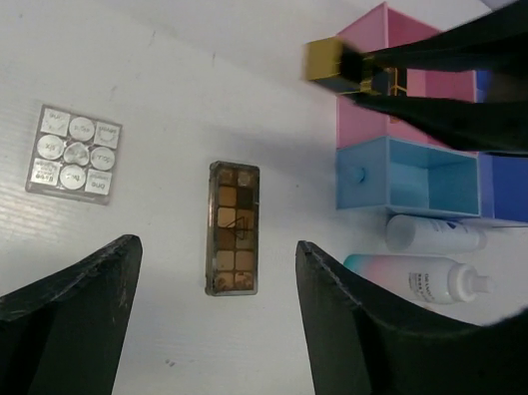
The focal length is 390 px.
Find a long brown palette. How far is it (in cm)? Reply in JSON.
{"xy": [235, 185], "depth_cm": 39.0}
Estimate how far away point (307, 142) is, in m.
0.446
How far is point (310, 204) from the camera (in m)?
0.441
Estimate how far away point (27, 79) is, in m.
0.314
